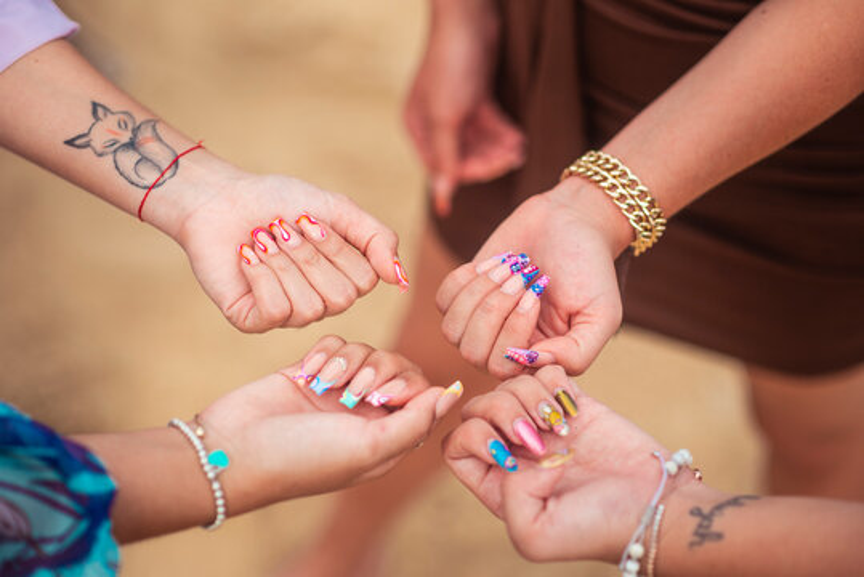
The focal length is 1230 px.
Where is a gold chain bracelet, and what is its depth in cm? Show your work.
Position in the image: (622, 194)
Endpoints: (585, 153), (661, 236)
Size in pixels = sqrt((661 - 585)**2 + (236 - 153)**2) = 113 px
Actual size ~ 6.1 cm
Distance = focal length * actual size / size in pixels = 1230 * 6.1 / 113 = 66.4 cm
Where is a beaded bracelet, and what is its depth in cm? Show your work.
Position in the image: (207, 467)
Endpoints: (196, 415), (225, 518)
Size in pixels = sqrt((225 - 196)**2 + (518 - 415)**2) = 107 px
Actual size ~ 5.3 cm
Distance = focal length * actual size / size in pixels = 1230 * 5.3 / 107 = 60.9 cm
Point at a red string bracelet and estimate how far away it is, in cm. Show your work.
Position in the image: (164, 175)
Endpoints: (138, 218), (199, 141)
Size in pixels = sqrt((199 - 138)**2 + (218 - 141)**2) = 98 px
Actual size ~ 5.4 cm
Distance = focal length * actual size / size in pixels = 1230 * 5.4 / 98 = 67.8 cm
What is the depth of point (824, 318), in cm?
81.3
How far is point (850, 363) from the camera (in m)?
0.845
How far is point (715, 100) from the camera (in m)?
0.657
